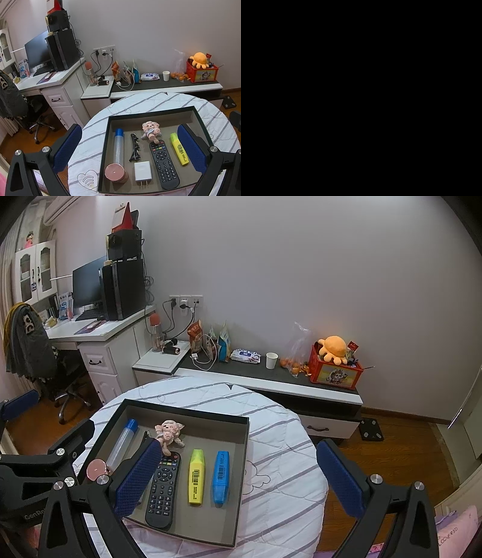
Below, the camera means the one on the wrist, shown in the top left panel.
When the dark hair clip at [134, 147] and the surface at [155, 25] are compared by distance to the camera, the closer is the dark hair clip at [134, 147].
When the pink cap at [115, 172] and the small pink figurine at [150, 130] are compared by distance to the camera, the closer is the pink cap.
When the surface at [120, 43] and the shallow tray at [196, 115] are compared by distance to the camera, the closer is the shallow tray at [196, 115].
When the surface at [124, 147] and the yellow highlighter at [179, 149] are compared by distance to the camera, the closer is the yellow highlighter at [179, 149].
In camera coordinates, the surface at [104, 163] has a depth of 0.248 metres.
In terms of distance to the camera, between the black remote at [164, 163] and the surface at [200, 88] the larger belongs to the surface at [200, 88].
